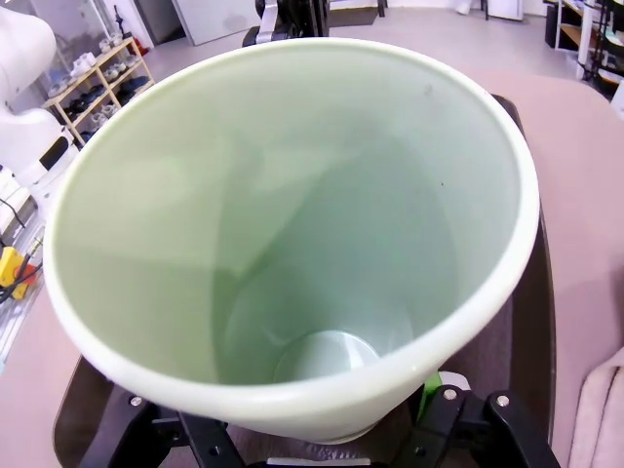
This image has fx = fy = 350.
[request] Camera-to-surface at <224, 37> range, in mm?
[reply] 3434
[request] distance between the surface at <58, 162> and the surface at <429, 48>, in mm?
[reply] 2598
[request] What's the camera-distance offset of the surface at <126, 73> beyond the surface at <584, 419>, in mm?
[reply] 2323
[request] Compare the depth of the surface at <37, 129> and the surface at <65, 354>; which is closer to the camera?
[reply] surface at <65, 354>
[request] Between the surface at <58, 162> and the surface at <429, 48>, how much farther out is the latter, in mm?
[reply] 1837
